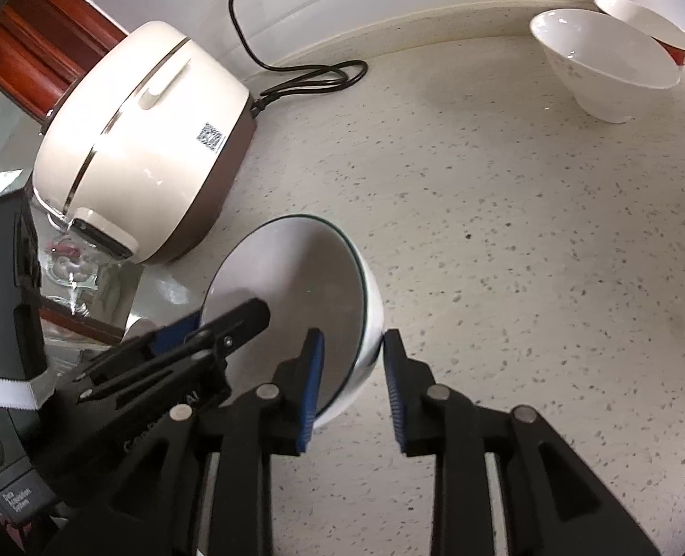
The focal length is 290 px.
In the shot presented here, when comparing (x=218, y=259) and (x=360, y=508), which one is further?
(x=218, y=259)

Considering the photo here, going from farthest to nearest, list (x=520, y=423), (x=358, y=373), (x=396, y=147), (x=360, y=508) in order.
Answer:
(x=396, y=147), (x=360, y=508), (x=358, y=373), (x=520, y=423)

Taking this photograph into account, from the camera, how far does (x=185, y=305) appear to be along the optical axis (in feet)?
0.898

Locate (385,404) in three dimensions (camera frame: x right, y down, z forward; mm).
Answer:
(22, 67, 144)

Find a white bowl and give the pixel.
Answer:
(603, 64)

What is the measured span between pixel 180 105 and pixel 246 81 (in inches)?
8.01

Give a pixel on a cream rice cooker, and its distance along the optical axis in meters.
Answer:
(145, 145), 0.195 meters

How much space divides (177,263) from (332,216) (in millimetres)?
224

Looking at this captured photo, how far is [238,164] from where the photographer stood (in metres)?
0.295

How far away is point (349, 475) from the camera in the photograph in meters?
0.137

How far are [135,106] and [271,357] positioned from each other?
0.786ft

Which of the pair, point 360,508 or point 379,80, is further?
point 379,80

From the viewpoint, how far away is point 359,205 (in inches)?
7.84

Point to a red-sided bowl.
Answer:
(646,22)

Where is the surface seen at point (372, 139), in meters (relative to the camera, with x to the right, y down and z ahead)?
(0.023, -0.111, 0.216)

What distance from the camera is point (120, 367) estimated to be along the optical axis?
0.119 metres

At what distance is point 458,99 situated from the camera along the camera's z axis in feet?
0.615

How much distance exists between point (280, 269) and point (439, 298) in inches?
3.34

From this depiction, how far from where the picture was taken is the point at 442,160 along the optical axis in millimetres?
177

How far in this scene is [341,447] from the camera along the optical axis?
14.6 cm
